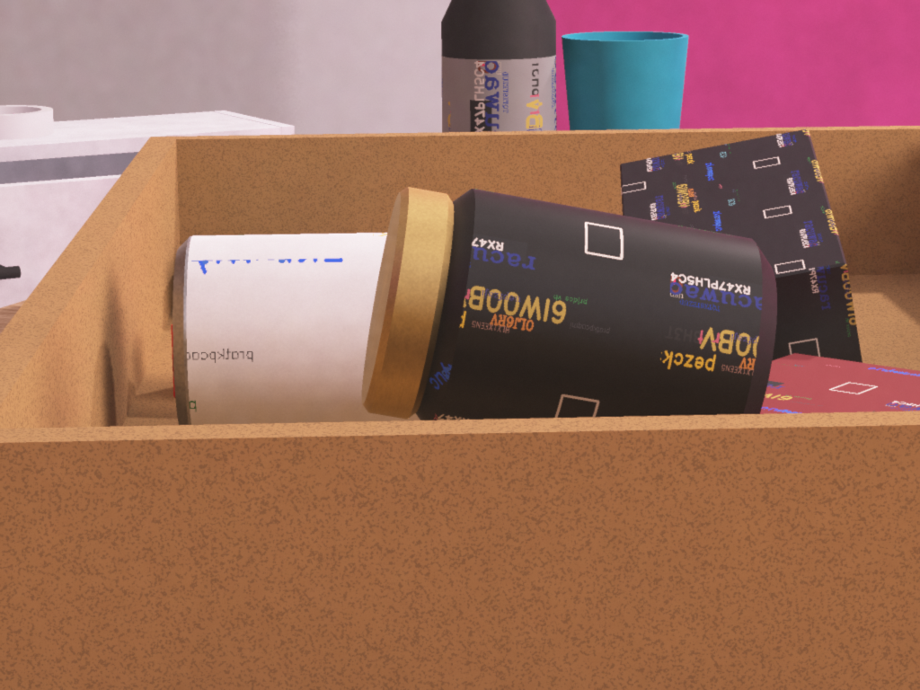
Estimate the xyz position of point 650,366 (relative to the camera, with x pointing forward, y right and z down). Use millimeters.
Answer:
(616, 51, 6)

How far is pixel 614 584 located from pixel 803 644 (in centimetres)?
4.8

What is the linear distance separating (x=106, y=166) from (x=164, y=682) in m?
1.942

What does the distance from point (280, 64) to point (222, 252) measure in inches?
138.27

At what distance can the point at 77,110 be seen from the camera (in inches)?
172.69

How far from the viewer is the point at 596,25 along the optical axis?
5.067ft

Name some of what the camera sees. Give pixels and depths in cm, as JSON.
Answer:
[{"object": "jar", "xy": [562, 314], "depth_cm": 61.3}]

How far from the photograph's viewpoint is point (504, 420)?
1.787ft

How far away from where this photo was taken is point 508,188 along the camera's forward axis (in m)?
1.113

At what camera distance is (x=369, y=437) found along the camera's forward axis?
0.531 meters

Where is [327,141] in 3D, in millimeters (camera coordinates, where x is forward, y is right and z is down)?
(1104, -64, -98)

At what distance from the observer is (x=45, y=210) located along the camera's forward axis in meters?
2.074

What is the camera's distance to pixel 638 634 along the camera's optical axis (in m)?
0.544

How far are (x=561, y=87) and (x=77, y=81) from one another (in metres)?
2.941

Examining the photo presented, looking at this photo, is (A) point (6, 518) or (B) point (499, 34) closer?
(A) point (6, 518)

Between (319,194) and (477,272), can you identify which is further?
(319,194)

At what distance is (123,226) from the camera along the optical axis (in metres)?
0.856

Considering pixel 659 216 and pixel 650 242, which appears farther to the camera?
pixel 659 216
